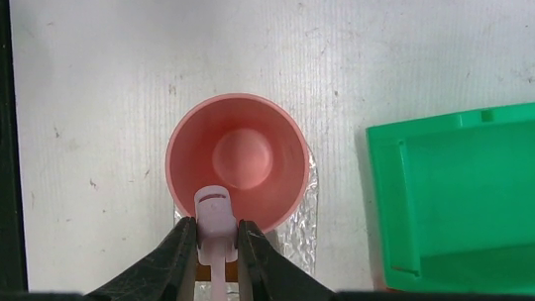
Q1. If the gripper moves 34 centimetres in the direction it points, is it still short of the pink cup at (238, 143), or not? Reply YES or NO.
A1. NO

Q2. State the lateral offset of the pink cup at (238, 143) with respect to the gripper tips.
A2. 1.4 centimetres right.

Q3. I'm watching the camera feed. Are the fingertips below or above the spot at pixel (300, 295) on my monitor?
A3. Above.

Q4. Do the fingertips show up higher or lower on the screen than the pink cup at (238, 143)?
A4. Lower.

